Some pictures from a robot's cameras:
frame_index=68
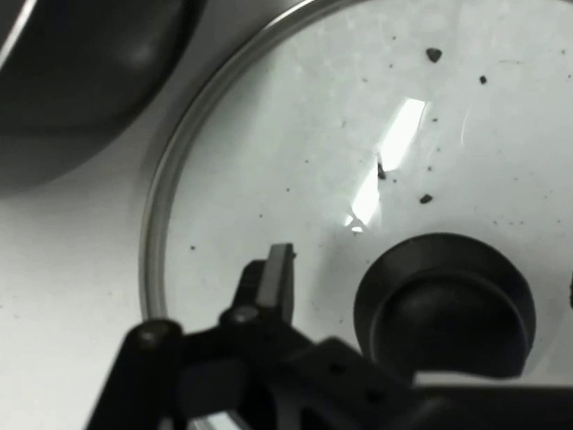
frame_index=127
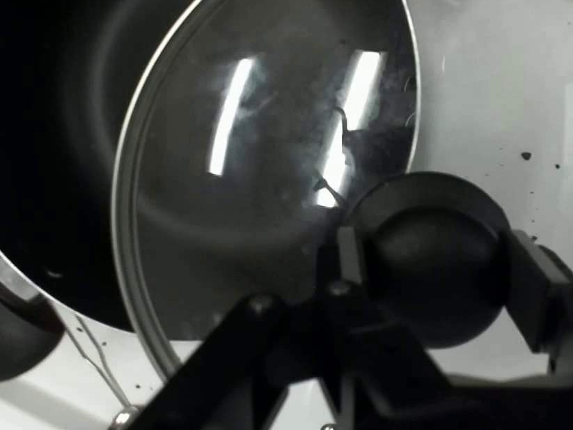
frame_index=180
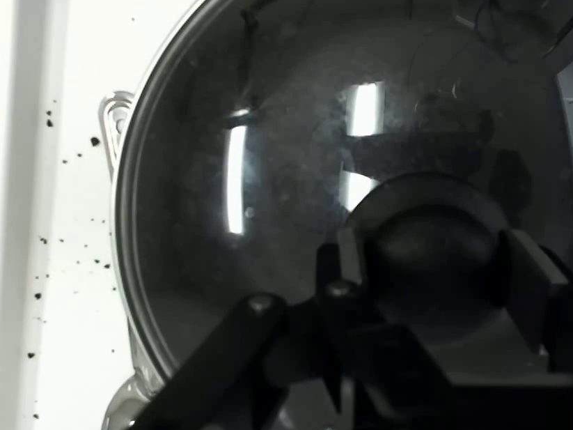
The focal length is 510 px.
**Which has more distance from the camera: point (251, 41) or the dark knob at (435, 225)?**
Point (251, 41).

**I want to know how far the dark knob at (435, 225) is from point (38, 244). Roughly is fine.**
31cm.

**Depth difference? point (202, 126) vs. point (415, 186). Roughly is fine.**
5cm.

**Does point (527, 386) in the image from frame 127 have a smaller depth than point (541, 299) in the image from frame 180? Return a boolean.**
True

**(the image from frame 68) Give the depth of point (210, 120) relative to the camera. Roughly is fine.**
22cm.

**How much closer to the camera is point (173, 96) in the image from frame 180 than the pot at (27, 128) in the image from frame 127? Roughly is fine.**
13cm.

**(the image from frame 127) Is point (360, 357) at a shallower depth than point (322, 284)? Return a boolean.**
True

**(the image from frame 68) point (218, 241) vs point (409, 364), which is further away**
Point (218, 241).

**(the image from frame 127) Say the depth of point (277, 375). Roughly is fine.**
12cm.

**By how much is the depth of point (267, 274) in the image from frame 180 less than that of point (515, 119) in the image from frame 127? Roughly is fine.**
10cm.

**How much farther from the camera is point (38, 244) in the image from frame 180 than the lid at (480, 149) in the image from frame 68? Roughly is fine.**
18cm.

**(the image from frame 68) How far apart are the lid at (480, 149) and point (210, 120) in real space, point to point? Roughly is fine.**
11cm.

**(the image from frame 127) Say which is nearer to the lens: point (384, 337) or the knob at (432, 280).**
Point (384, 337).

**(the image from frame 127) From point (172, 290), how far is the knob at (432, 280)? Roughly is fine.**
12cm.

